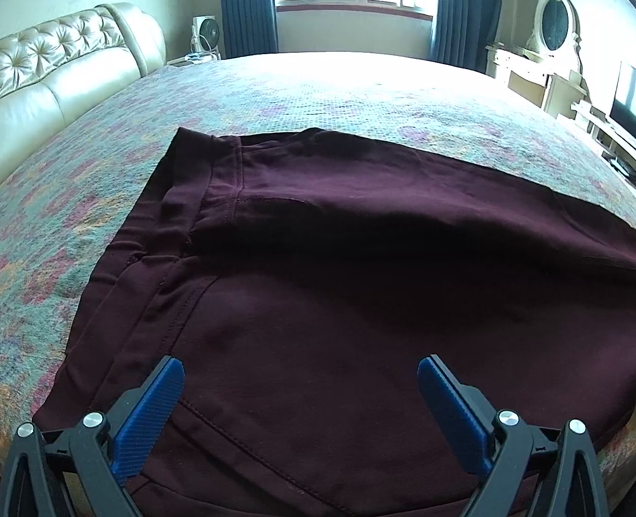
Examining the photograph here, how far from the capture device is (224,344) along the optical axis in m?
0.147

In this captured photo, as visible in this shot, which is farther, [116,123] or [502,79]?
[502,79]

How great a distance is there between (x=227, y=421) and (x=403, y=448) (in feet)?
0.281

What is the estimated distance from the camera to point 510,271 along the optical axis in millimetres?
184

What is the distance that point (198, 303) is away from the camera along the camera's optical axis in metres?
0.165

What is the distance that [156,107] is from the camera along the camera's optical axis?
568 millimetres

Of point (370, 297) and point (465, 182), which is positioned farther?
point (465, 182)

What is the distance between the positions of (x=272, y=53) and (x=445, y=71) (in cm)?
191.6

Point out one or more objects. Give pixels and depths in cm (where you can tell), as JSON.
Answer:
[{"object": "maroon pants", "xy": [346, 300], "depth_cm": 17.0}, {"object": "headboard", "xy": [20, 100]}, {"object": "bed", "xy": [300, 100], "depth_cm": 48.8}]

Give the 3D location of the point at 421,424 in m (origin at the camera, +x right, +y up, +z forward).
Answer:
(0.052, -0.080, 0.118)

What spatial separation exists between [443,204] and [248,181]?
0.544 ft

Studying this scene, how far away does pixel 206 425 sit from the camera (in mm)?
114

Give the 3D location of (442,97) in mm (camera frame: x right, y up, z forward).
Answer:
(305, 393, 571)

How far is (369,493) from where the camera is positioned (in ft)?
0.311

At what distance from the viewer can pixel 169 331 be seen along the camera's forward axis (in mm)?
150

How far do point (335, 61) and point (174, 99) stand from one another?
621 mm

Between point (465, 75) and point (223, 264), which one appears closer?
point (223, 264)

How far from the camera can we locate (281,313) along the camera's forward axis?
16.4cm
